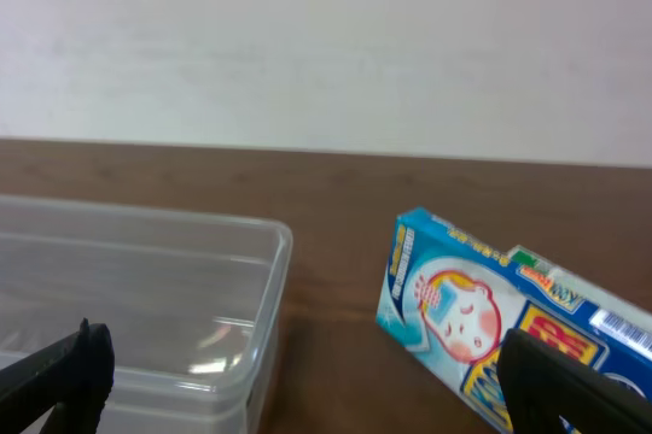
- tool tip to the container at x=35, y=263 (m): 0.310
- tool tip to the blue box at x=461, y=294 (m): 0.180
